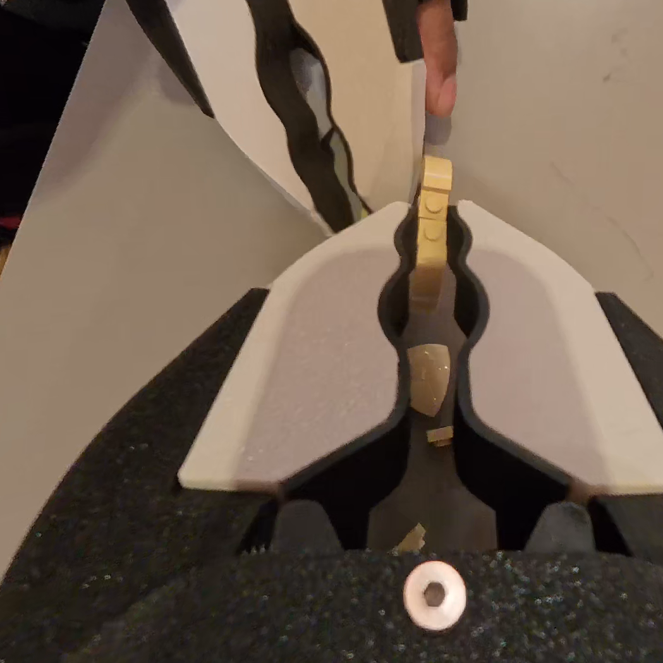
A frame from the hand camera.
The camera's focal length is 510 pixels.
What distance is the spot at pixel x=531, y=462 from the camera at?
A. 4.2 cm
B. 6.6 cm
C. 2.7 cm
B
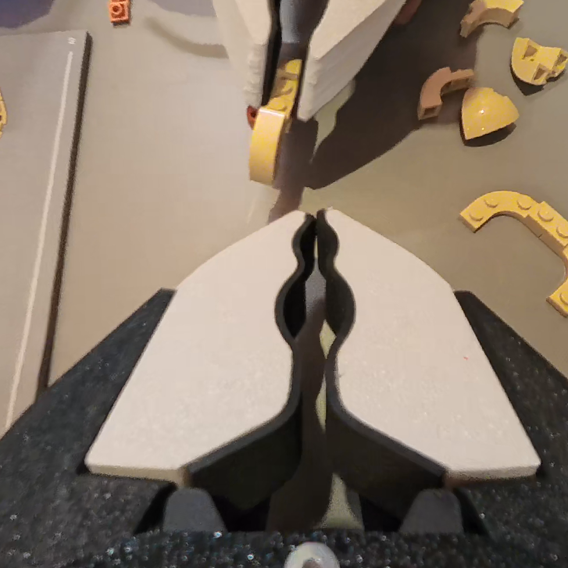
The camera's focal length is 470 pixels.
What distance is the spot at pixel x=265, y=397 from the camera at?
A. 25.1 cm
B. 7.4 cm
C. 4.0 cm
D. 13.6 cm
B
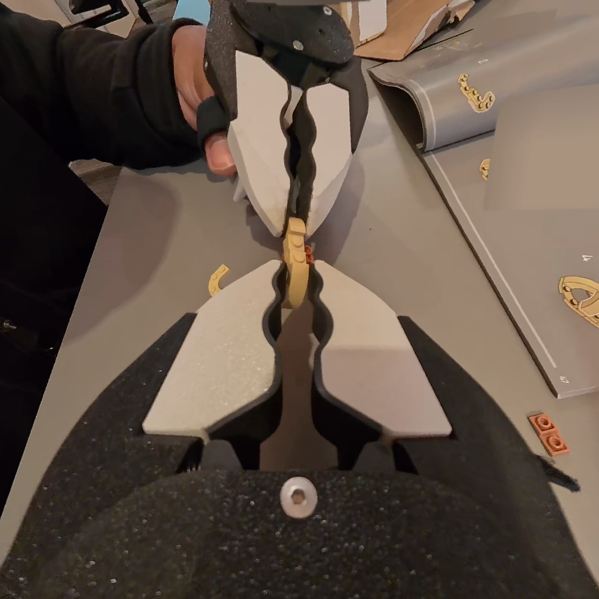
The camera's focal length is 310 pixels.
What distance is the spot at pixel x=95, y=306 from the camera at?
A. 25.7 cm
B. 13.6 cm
A
